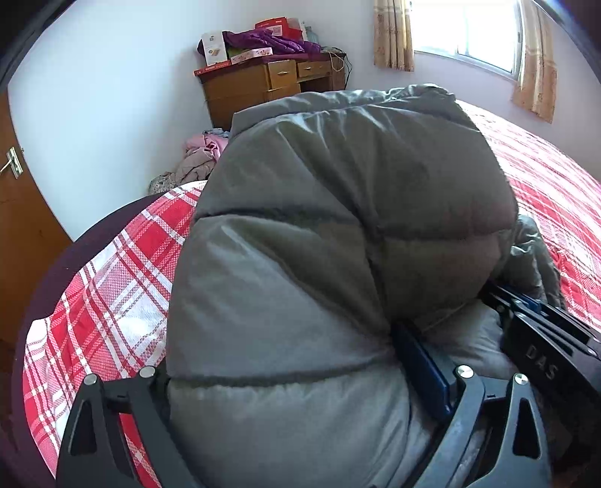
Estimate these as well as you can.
Question: Depth check: which is nearer the camera, the spot at 392,223 or the spot at 132,344?
Answer: The spot at 392,223.

Question: Report the depth value at the spot at 398,241.
Answer: Roughly 0.090 m.

Question: Checking: how far is the spot at 200,211 from my camera right now?
Answer: Roughly 0.092 m.

Question: What depth would a depth sensor at the camera report for the spot at 253,184?
Answer: Roughly 0.088 m.

